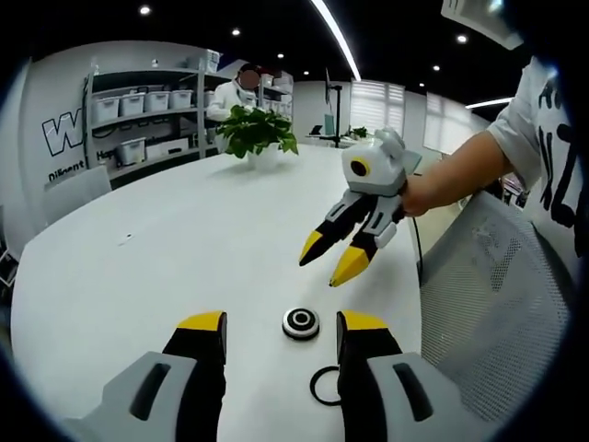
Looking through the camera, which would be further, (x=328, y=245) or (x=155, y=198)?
(x=155, y=198)

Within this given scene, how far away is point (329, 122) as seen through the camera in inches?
75.71

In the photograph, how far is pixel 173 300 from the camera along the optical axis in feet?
0.732

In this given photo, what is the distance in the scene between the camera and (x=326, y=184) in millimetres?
693

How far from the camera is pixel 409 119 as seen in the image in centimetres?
405.1

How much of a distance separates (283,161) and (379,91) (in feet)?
16.978

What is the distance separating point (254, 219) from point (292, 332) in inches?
11.70

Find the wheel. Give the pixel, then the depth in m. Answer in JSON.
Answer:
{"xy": [301, 322], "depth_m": 0.195}

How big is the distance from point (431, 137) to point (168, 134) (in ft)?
19.736

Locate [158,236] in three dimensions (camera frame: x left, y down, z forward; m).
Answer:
(0.289, 0.027, 0.360)

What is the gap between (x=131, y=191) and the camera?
625 millimetres

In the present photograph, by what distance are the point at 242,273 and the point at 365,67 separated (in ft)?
18.571

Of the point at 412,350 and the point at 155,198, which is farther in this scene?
the point at 155,198

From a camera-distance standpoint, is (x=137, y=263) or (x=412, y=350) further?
(x=137, y=263)

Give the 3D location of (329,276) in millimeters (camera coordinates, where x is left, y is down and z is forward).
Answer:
(-60, 81, 287)

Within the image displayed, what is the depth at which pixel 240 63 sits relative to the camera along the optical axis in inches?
107.97

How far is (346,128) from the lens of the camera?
4844 mm

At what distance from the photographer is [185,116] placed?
216.3 cm

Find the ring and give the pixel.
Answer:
(327, 385)
